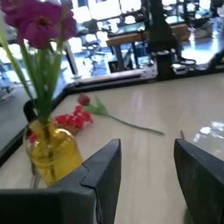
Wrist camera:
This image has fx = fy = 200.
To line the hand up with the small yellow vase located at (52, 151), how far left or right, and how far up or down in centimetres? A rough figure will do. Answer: Left: 11 cm / down: 8 cm.
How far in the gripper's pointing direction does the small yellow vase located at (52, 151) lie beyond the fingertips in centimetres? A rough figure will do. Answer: About 14 cm.
